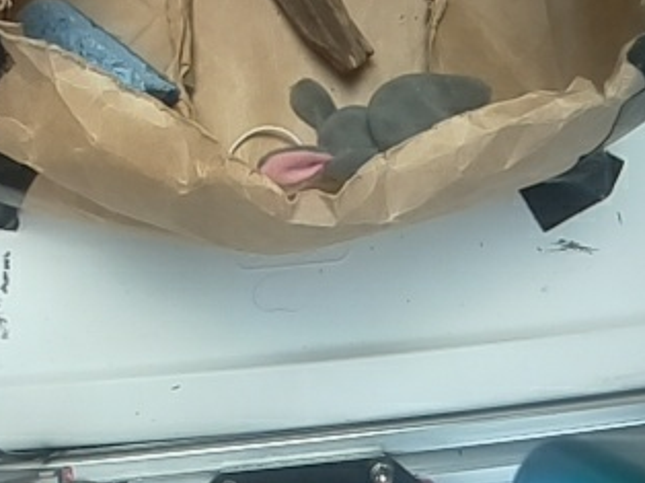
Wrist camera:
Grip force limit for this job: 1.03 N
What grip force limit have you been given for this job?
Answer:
1.03 N
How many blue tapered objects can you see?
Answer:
One
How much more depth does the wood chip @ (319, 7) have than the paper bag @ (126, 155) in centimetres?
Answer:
12.5 cm.
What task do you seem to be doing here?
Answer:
Probably picking items out of a paper-lined container
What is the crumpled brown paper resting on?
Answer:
It is resting on a white surface.
